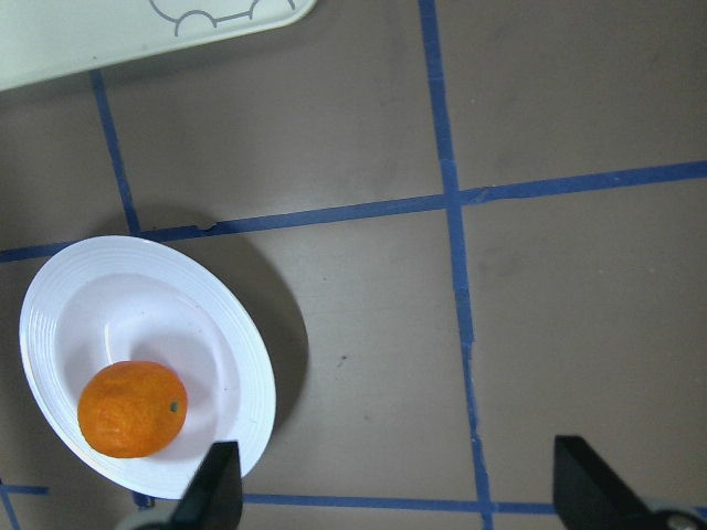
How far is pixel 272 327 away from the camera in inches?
15.68

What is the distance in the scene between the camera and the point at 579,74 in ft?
1.006

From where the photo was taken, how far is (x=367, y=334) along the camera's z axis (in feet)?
1.253

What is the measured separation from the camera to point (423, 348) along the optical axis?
1.230ft

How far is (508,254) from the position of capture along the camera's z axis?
344 mm

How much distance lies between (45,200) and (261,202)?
0.613 feet

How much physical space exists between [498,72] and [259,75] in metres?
0.158

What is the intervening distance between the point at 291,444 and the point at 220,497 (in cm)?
31.3

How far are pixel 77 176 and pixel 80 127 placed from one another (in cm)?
3.8

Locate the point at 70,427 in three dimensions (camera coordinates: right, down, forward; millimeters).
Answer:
(-242, 138, 433)

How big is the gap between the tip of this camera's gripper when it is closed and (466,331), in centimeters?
21.5

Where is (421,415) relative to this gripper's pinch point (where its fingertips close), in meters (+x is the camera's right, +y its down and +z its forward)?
(0.038, 0.057, 0.230)

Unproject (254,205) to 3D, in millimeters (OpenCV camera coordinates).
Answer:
(-74, -43, 375)

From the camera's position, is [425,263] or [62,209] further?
[62,209]

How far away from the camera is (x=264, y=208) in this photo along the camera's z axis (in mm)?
374

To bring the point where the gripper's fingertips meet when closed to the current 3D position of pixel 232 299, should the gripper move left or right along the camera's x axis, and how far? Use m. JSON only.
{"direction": "left", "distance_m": 0.097}

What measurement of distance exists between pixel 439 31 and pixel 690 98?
15.2cm

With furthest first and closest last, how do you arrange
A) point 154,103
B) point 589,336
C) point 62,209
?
point 62,209 > point 154,103 > point 589,336

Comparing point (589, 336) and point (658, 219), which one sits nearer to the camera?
point (658, 219)

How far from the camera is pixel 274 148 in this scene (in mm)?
360

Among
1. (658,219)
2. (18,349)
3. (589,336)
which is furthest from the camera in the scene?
(18,349)

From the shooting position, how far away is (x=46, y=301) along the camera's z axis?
1.319 feet

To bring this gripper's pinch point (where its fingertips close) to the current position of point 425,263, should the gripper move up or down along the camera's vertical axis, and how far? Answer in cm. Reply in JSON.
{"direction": "up", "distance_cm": 5.9}

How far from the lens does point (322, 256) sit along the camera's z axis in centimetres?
37.4

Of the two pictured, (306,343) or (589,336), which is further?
(306,343)

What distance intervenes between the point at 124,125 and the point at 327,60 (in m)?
0.162

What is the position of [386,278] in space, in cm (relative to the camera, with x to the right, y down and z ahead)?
(2.2, 1.0, 36.7)
